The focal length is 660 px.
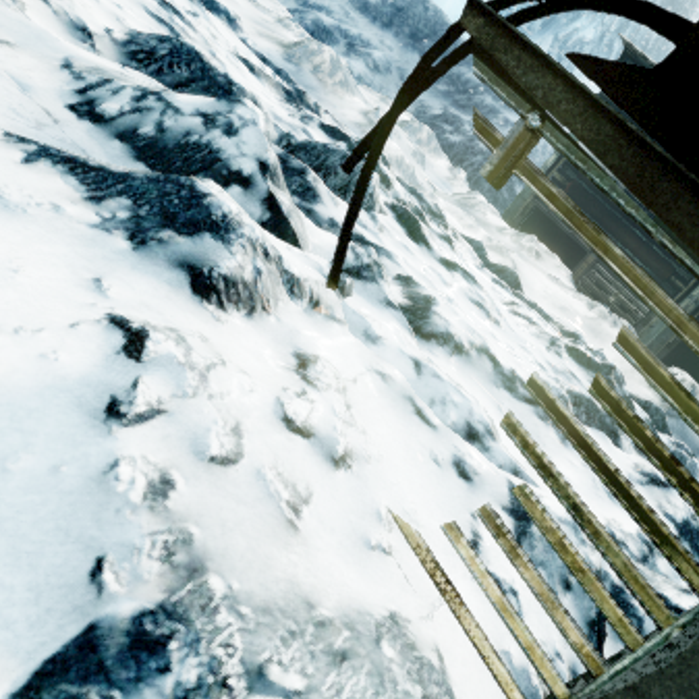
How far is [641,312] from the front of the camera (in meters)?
11.6

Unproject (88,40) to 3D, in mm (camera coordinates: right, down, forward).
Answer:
(-941, -1132, 2601)

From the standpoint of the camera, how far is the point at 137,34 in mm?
2910

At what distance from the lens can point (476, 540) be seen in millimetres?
1378

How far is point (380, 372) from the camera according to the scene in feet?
5.58

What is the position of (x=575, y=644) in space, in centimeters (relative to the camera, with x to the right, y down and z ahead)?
(32, 41, 89)

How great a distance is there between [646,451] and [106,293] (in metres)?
0.83

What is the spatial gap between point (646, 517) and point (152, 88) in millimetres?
1928

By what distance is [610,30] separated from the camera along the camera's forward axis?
1323 inches

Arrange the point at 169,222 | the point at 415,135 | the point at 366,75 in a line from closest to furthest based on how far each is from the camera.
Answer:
1. the point at 169,222
2. the point at 415,135
3. the point at 366,75

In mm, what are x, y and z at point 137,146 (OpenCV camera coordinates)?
(-556, -544, 1881)

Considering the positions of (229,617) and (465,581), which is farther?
(465,581)

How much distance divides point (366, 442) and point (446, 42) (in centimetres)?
76

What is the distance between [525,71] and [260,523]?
74 centimetres

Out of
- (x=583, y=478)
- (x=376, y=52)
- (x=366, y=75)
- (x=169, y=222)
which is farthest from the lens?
(x=376, y=52)

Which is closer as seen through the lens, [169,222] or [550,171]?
[169,222]

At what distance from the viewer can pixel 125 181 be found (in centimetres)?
137

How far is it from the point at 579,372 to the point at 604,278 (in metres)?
8.37

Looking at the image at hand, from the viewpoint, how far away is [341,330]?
1753mm

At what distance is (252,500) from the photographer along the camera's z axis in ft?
2.93

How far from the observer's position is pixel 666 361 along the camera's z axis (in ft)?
37.7

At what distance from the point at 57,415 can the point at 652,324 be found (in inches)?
476
